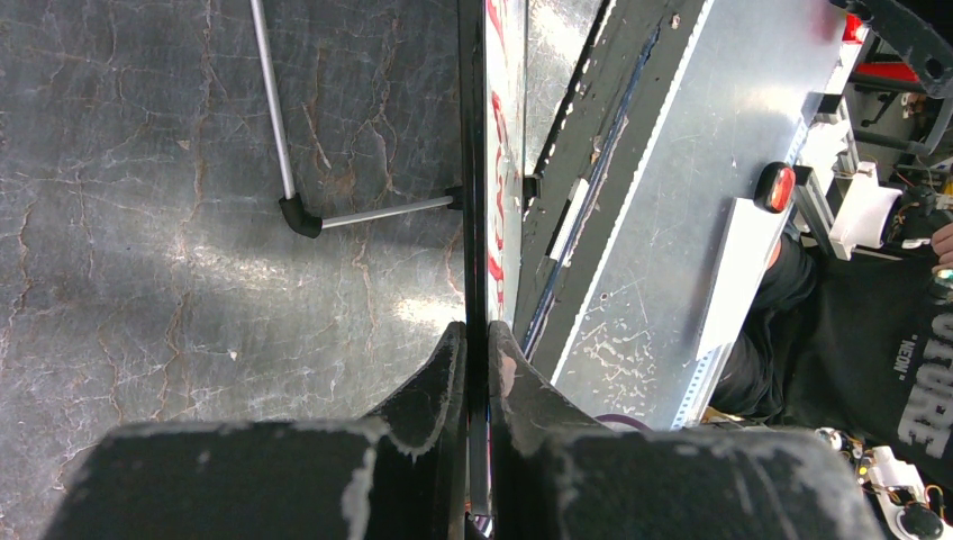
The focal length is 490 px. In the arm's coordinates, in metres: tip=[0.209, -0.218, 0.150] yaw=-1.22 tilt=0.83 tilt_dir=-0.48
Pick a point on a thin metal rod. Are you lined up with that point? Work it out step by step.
Thin metal rod: at (286, 163)
Going straight down, the gripper lands at: (306, 233)
Offset right in the image ≈ -0.006 m
Offset up in the image ≈ 0.036 m
Image right, in the arm's axes = (cos(yaw), sin(yaw)) = (cos(-1.22), sin(-1.22)) = (0.344, -0.939)
Image up, in the arm's axes = (-sin(yaw), cos(yaw)) = (0.939, 0.344)
Move = offset right × image right + offset up × image up = -0.006 × (0.344, -0.939) + 0.036 × (0.939, 0.344) = (0.032, 0.018) m
Goal = tip + move = (0.209, -0.218) + (0.032, 0.018) = (0.241, -0.200) m
Distance to move = √(0.032² + 0.018²) = 0.037 m
Lined up (within 0.02 m)? 0.037 ≥ 0.02, so no
